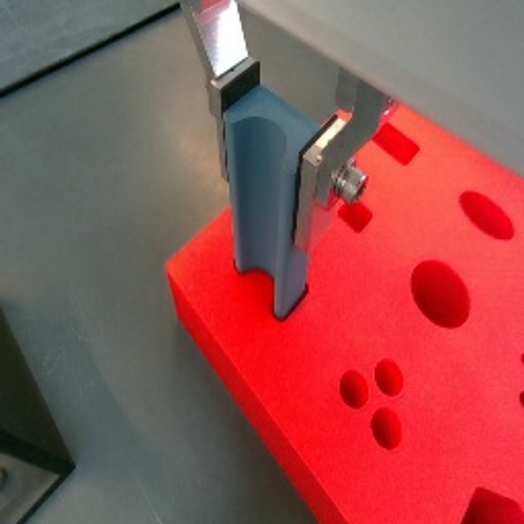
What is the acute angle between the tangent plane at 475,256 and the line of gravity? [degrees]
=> 90°
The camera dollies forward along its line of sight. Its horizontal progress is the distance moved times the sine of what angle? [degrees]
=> 34°
